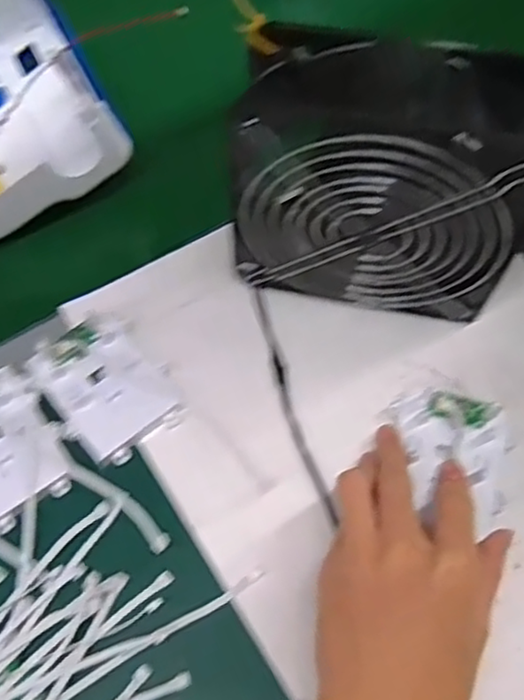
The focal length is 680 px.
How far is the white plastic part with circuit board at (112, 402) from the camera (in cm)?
40.6
